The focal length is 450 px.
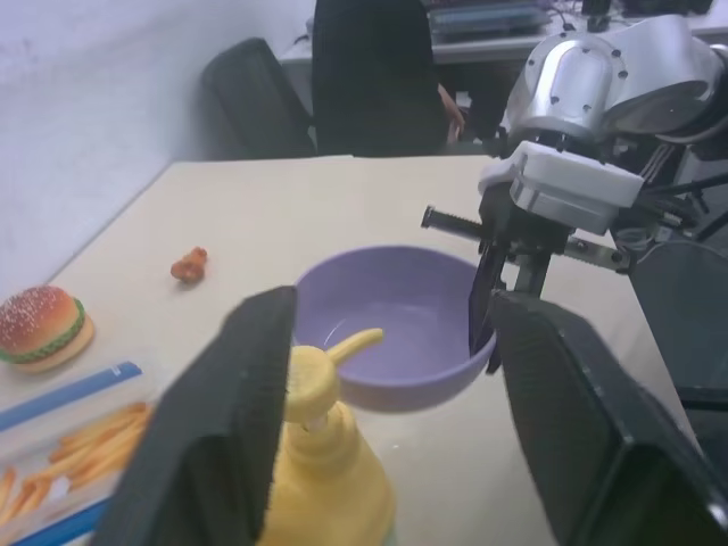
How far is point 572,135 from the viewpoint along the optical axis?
0.815ft

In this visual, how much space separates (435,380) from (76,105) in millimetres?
787

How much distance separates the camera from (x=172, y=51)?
91.6cm

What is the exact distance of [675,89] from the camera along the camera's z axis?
10.01 inches

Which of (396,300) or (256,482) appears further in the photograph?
(396,300)

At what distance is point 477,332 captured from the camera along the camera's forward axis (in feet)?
0.862

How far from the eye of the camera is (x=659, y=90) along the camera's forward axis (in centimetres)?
25.3

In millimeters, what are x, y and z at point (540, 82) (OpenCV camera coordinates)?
(104, -112, 261)

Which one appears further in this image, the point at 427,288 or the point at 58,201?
the point at 58,201

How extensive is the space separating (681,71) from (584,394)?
27.1 cm

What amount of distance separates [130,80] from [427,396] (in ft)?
2.831

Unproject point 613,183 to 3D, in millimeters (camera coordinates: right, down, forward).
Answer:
(115, -41, 204)

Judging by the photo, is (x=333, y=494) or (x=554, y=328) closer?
(x=554, y=328)

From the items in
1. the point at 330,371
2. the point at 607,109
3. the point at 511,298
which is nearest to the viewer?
the point at 511,298

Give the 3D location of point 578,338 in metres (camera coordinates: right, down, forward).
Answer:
(0.034, 0.010, 0.072)

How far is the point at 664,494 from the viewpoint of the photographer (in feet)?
0.216

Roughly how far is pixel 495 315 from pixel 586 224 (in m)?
0.150

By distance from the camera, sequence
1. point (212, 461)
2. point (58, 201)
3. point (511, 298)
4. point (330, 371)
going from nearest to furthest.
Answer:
1. point (212, 461)
2. point (511, 298)
3. point (330, 371)
4. point (58, 201)

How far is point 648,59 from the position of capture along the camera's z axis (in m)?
0.259

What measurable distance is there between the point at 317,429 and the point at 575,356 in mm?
128

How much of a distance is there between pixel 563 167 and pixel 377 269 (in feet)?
0.500

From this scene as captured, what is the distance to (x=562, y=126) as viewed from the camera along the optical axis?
24.9cm

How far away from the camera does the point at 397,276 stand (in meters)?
0.326
